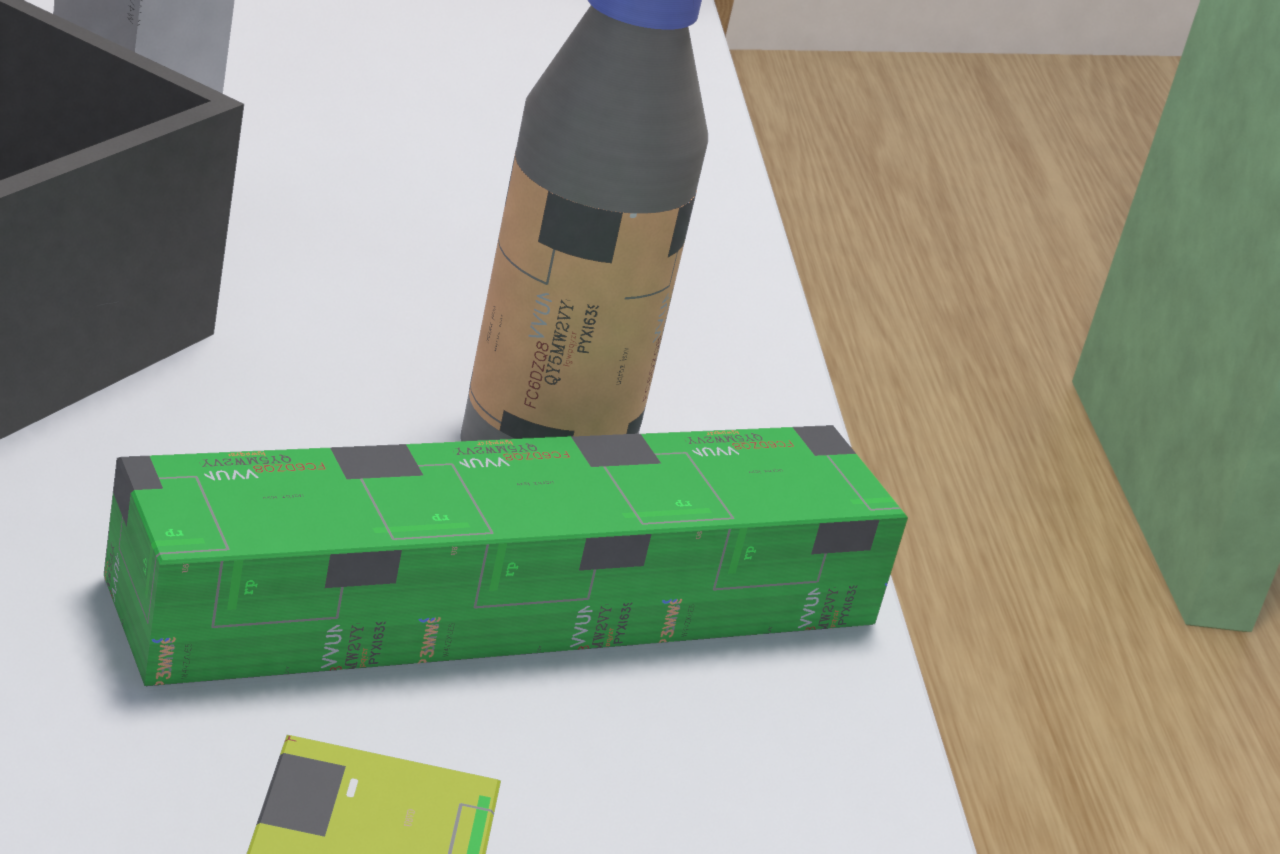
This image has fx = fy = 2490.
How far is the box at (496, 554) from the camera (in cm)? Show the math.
Actual size ≈ 20.6 cm
Edge pixels: (104, 572), (901, 537)
Size in the image = √((901 − 104)² + (572 − 537)²) = 798 px
Depth = focal length × actual size ÷ size in the image = 2490 × 20.6 ÷ 798 = 64.3 cm
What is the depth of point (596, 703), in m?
0.618
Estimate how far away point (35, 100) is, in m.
0.729
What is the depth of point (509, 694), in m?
0.614
